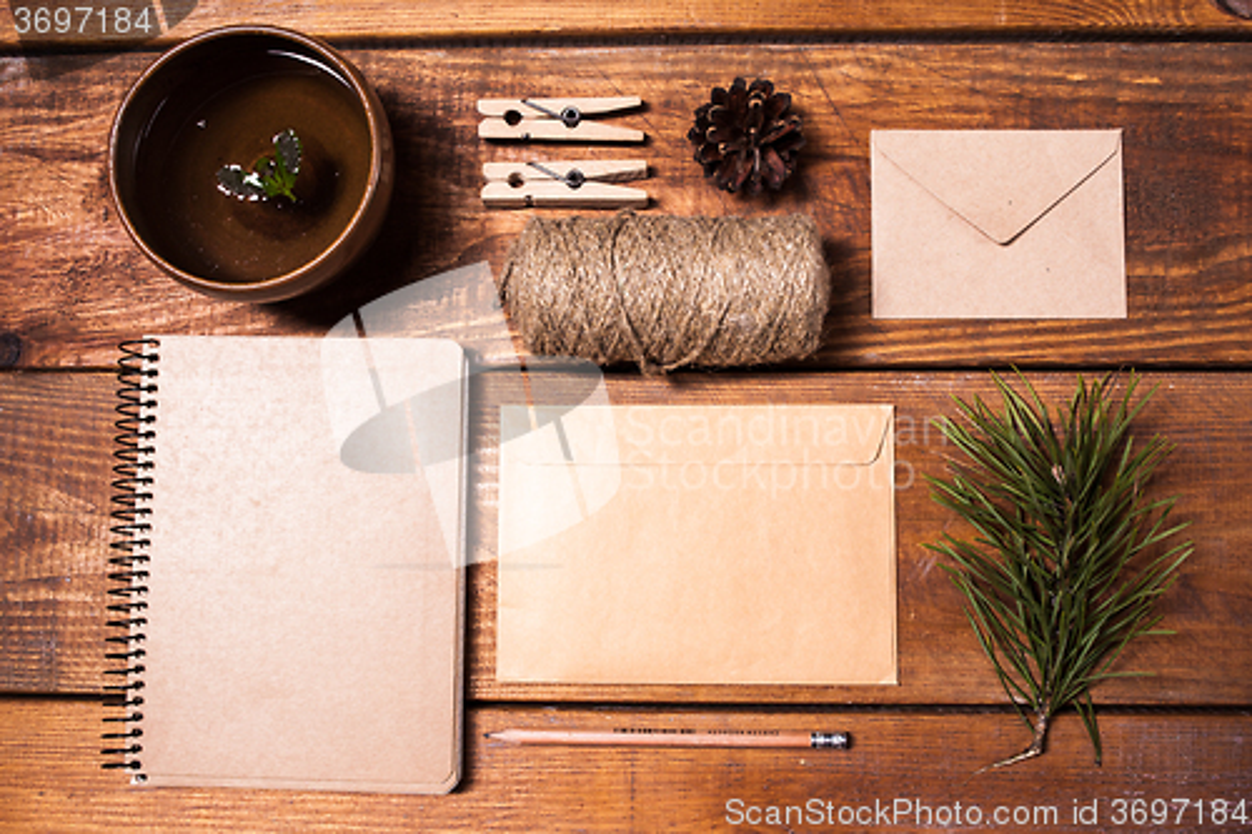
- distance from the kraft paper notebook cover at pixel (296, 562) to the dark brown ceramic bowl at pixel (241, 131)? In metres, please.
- 0.213 m
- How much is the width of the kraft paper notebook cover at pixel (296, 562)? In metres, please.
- 0.170 m
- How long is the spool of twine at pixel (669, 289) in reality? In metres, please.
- 0.153 m
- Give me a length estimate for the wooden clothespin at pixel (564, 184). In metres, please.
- 0.082 m
